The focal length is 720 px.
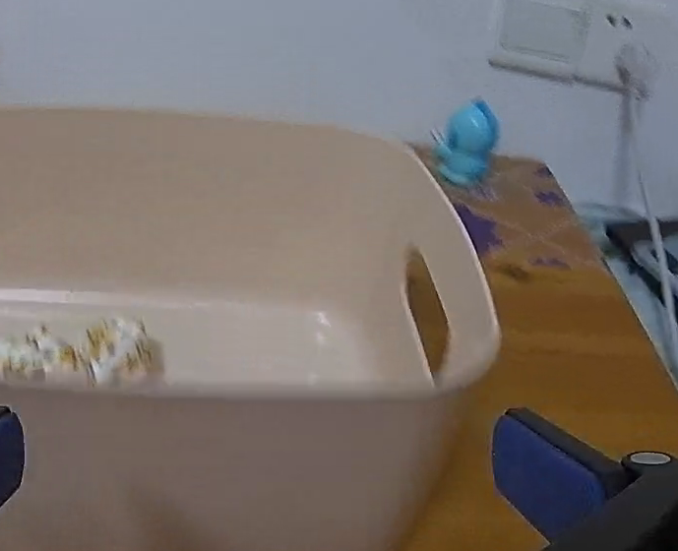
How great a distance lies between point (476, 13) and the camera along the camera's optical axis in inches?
24.94

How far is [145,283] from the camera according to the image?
0.413 metres

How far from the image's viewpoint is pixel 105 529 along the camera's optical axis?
0.793 feet

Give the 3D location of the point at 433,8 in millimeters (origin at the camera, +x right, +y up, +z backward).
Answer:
(88, 239, -629)

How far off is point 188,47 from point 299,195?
31.5 centimetres

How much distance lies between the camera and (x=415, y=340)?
0.336 meters

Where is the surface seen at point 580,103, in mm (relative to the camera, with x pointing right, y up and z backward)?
(240, 166, -686)

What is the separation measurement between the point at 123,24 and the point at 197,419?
0.517 metres

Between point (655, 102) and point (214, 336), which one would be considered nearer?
point (214, 336)

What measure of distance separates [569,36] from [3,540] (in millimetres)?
620

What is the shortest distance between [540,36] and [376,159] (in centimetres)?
35.8

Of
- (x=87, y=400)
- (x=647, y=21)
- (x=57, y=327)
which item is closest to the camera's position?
(x=87, y=400)

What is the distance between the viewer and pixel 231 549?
0.846ft

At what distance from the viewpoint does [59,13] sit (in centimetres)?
60.9

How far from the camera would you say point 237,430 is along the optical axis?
0.213m

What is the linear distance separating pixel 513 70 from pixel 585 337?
307 millimetres

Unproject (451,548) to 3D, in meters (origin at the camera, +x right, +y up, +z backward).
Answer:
(0.052, -0.123, -0.314)

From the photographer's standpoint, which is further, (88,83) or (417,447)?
(88,83)

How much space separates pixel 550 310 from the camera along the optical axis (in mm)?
487

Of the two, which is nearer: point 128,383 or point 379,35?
point 128,383

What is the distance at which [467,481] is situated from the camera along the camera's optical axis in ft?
1.148

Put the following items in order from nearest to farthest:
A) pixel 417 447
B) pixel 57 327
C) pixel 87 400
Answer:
pixel 87 400, pixel 417 447, pixel 57 327

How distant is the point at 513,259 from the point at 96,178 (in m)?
0.309
